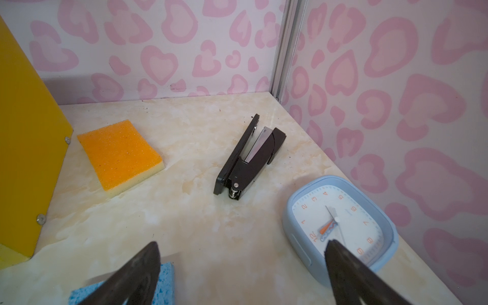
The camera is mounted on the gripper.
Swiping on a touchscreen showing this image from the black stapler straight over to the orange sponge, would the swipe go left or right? left
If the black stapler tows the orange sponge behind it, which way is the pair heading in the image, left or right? right
